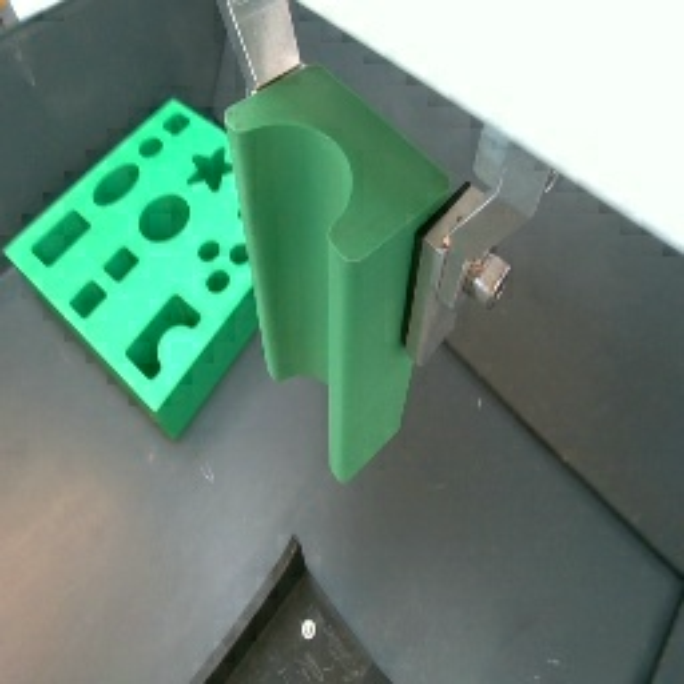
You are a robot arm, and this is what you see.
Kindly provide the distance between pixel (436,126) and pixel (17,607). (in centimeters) I'd say 47.7 centimeters.
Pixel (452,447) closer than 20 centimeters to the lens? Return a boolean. false
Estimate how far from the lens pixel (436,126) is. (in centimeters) About 40.3 centimeters from the camera.
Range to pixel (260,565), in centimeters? It's 33.9 centimeters away.
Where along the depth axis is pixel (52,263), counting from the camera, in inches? 17.4 inches.
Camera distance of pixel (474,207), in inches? About 4.0 inches.
